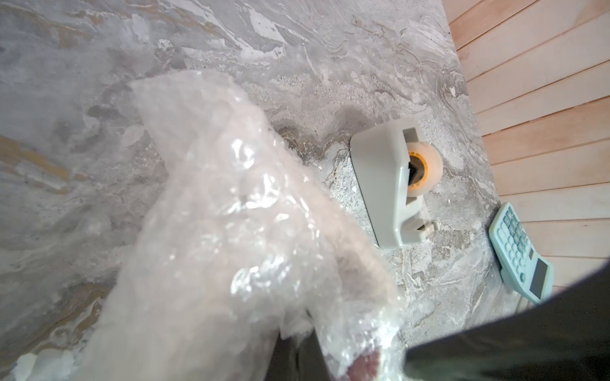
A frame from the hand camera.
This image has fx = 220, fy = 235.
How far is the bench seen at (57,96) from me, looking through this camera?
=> Somewhere near 11 cm.
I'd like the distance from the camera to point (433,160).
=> Looks like 20 cm.
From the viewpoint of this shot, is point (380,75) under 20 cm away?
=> no
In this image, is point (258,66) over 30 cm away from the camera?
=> no
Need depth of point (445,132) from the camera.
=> Close to 35 cm.
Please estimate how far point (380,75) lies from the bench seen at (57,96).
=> Looks like 29 cm.
